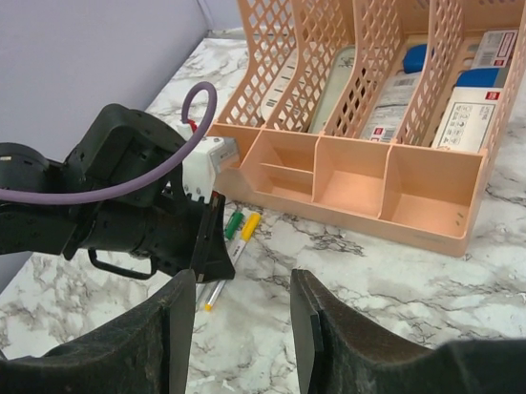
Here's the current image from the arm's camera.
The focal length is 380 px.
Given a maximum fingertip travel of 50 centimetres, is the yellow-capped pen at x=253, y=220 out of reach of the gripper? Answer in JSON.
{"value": false}
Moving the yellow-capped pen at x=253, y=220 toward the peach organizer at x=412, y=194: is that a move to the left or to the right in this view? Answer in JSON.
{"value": "right"}
